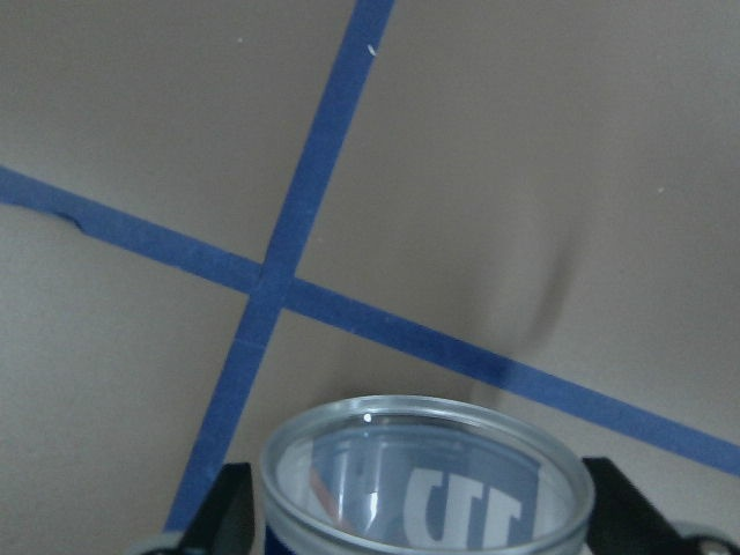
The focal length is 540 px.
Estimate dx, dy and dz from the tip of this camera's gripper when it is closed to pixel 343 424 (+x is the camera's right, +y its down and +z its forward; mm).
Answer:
(-21, -13, 3)

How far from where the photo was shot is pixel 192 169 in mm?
153

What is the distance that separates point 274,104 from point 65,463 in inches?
4.89

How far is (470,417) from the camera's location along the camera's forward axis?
0.164 metres

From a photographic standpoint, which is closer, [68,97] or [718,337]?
[68,97]

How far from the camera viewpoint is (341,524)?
0.511ft

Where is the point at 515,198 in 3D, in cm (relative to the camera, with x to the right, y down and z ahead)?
(4.3, -2.4, 16.1)

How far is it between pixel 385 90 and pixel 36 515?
166 mm

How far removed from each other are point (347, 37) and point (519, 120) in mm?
55

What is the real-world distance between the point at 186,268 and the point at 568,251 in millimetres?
114

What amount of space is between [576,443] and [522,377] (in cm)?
2.9

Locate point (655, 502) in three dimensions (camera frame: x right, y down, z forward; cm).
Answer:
(9.5, 7.4, 17.8)

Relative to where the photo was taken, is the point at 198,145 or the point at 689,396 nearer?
the point at 198,145

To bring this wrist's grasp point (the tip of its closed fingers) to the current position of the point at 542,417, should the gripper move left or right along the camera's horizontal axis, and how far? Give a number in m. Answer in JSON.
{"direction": "right", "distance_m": 0.042}

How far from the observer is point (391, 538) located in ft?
0.516

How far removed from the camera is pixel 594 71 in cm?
15.7

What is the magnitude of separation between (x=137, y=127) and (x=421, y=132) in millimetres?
80

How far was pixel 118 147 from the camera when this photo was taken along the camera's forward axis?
15.1cm

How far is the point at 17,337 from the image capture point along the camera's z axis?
0.156 meters

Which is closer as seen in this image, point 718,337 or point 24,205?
point 24,205

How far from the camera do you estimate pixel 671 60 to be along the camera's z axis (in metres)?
0.158

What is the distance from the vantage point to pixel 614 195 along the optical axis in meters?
0.163

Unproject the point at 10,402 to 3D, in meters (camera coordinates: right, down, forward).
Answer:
(-0.107, 0.037, 0.158)

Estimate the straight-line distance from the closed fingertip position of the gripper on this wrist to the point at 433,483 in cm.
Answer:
0.7
